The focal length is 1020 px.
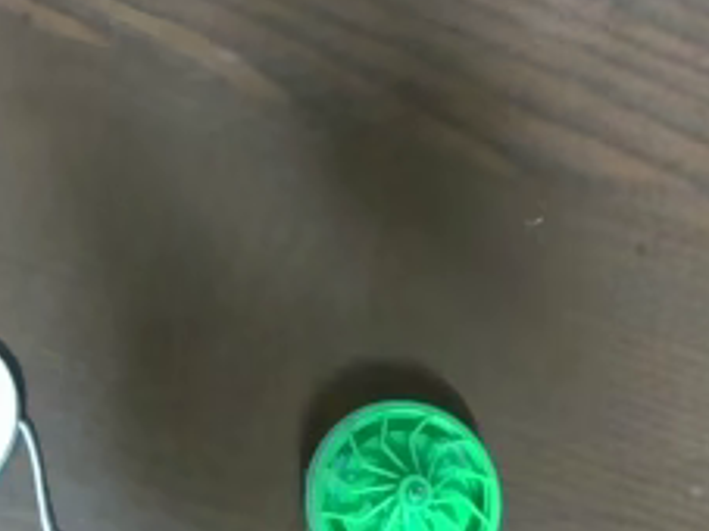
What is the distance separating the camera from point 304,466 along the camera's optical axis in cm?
29.1

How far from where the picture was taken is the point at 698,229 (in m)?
0.34

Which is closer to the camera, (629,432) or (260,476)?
(260,476)

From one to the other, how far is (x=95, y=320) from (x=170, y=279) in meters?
0.03

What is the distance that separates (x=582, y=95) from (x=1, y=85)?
0.19 m

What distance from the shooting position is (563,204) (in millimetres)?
330

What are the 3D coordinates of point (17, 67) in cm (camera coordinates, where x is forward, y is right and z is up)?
(31.3, -10.7, 6.3)

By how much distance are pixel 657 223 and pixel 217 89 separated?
0.475ft

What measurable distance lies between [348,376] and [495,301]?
0.169 ft

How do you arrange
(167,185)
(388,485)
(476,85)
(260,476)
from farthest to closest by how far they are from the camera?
(476,85), (167,185), (260,476), (388,485)

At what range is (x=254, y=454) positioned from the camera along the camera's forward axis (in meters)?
0.29

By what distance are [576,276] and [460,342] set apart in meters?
0.04

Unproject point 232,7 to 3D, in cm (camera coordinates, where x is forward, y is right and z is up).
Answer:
(33.2, -4.1, 8.4)

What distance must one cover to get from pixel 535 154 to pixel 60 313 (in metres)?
0.16

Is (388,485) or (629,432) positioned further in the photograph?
(629,432)

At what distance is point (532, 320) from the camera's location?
31.7cm

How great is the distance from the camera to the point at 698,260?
0.33 m

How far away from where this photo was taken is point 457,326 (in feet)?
1.02

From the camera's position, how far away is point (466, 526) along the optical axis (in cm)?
26.8

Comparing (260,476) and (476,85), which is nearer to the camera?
(260,476)

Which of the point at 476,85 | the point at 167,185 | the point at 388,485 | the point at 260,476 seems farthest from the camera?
the point at 476,85

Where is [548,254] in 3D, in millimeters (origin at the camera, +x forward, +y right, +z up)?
(324, 58, 3)

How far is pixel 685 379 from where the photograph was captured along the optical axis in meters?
0.32
